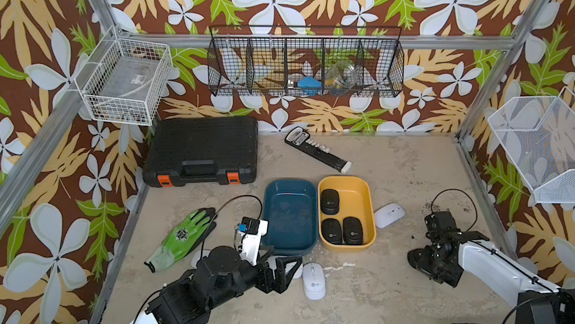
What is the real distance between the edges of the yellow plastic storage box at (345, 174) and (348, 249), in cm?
23.3
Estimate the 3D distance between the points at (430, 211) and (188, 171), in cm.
80.2
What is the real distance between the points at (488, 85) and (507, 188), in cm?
35.1
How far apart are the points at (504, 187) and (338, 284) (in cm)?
64.1
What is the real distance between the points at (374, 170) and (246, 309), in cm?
61.3
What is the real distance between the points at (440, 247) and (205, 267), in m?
0.48
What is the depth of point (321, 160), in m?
1.14
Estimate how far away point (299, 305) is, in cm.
83.8
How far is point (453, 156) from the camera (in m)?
1.18
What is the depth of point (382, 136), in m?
1.24
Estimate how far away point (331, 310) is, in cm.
83.0
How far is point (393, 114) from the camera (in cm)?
119.1
